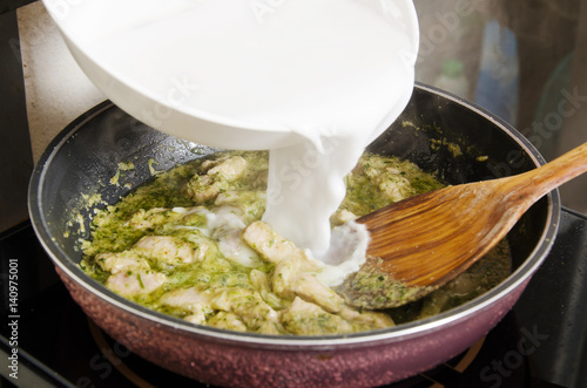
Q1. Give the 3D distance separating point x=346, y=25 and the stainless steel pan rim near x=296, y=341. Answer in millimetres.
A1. 203 millimetres

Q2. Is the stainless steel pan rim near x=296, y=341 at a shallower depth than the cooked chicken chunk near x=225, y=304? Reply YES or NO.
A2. YES

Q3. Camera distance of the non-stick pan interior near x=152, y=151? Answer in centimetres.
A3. 64.6 centimetres

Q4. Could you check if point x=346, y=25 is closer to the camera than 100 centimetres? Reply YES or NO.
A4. YES

